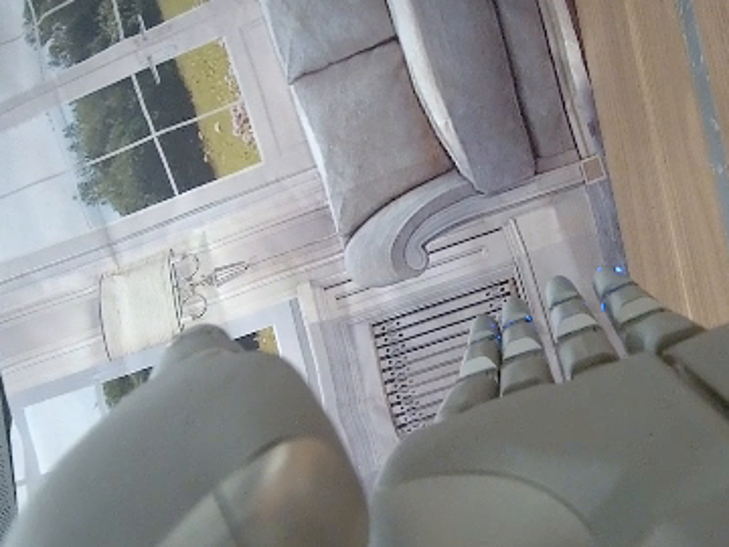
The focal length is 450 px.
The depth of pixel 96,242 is 0.679 m.
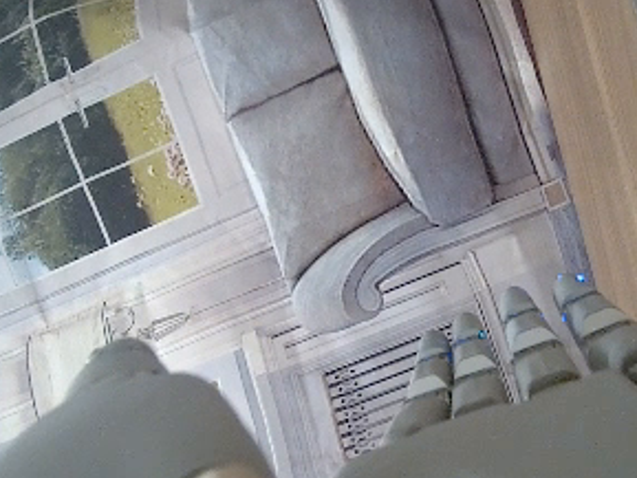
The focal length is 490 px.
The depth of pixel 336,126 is 0.572 m.
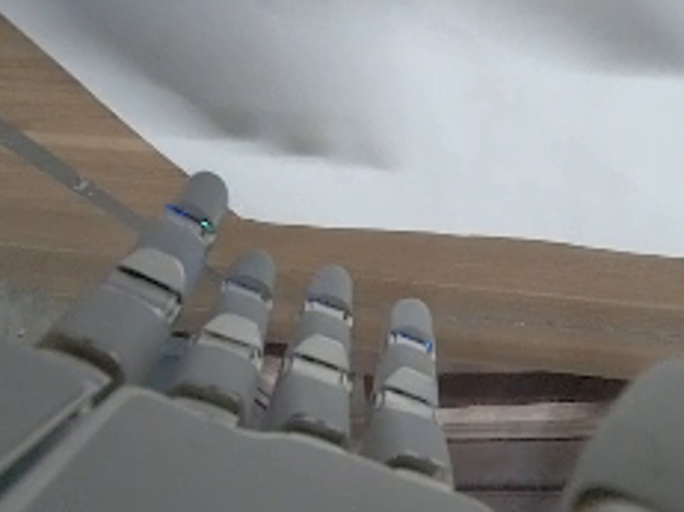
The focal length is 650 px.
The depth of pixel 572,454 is 0.666 m.
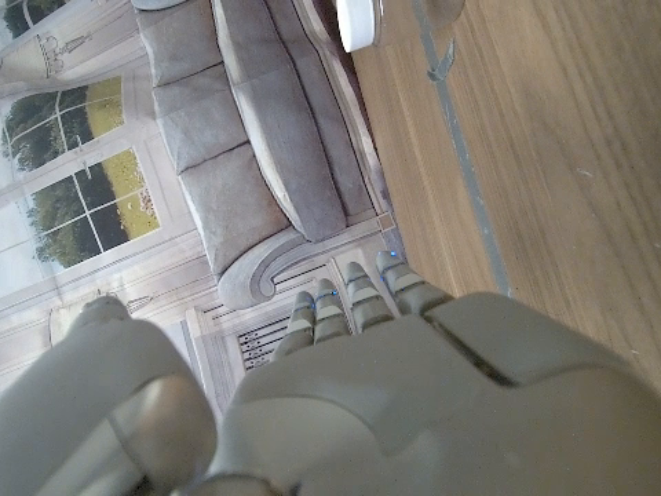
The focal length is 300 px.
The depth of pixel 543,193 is 0.197 m.
